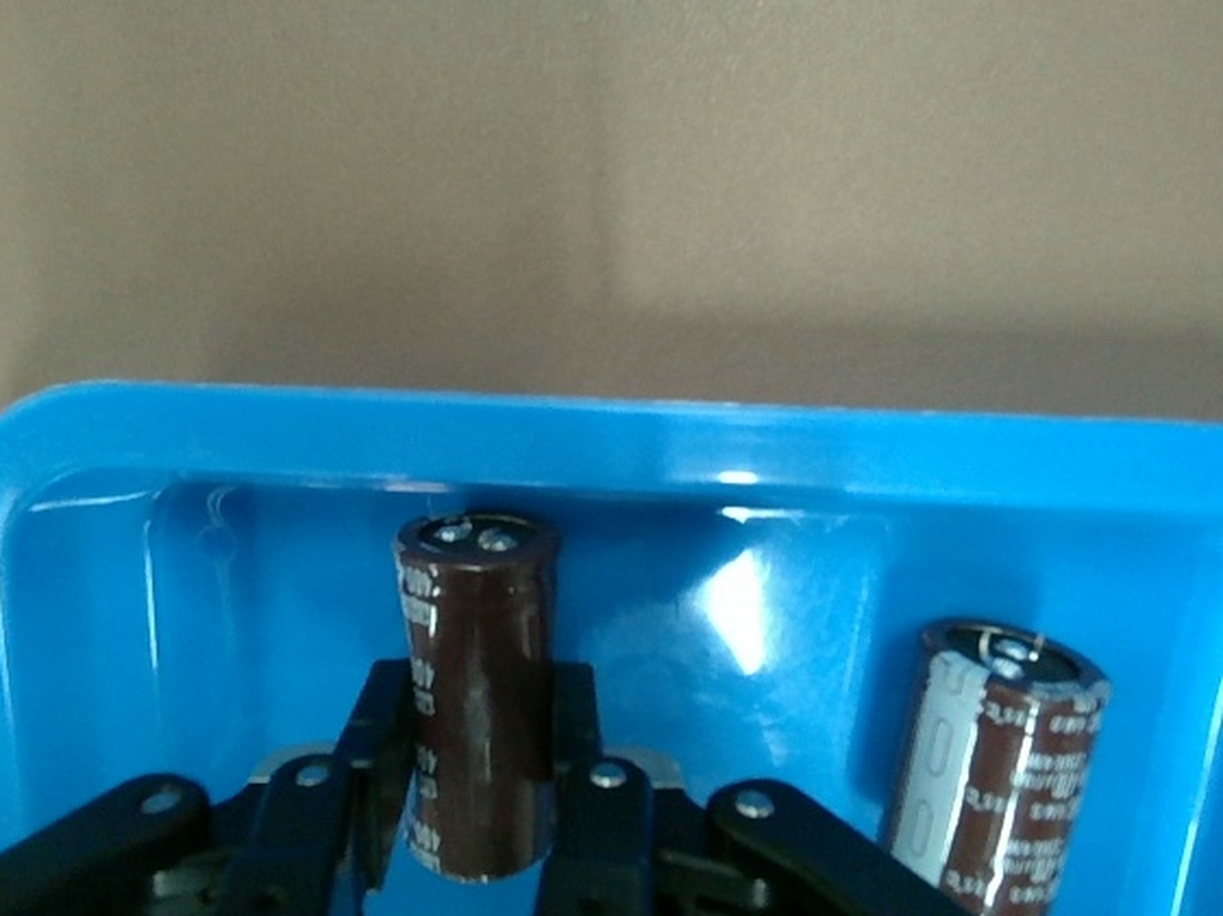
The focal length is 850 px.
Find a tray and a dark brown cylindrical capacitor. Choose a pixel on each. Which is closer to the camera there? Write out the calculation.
Tray: pixel (162, 577), depth: about 17.1 cm
Dark brown cylindrical capacitor: pixel (475, 571), depth: about 13.5 cm
Compare the depths: 13.5 < 17.1
Answer: dark brown cylindrical capacitor
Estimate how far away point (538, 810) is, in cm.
15.0
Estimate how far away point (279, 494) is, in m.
0.17
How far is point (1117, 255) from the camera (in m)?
0.15
